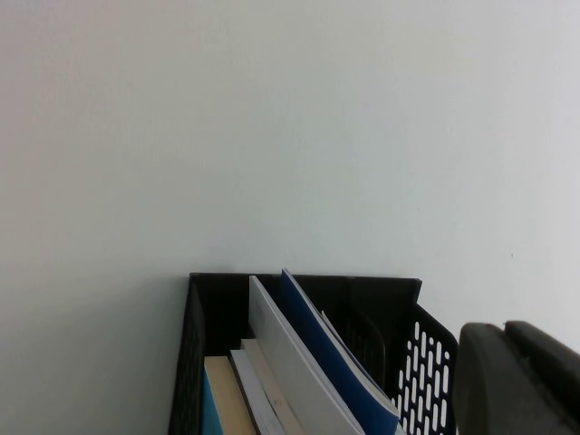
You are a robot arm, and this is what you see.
Find the distance between point column 255, row 397 and the camera. Give it in centimeters. -> 41.5 centimeters.
please estimate depth for point column 238, row 233
Give it in centimeters. -> 53.6 centimeters.
Taking point column 117, row 53 as the reference, how far behind it is the holder at column 426, row 363 in depth, in centimeters? -> 11.7 centimeters.
Depth check: which is nearer the camera, point column 536, row 315 or point column 142, row 22? -> Point column 142, row 22.
From this vantage point, how far off is point column 179, row 148, in centimeters? -> 49.7 centimeters.
Please give distance of the holder at column 426, row 363 from point column 23, row 255. Give it in centimeters. -> 40.3 centimeters.
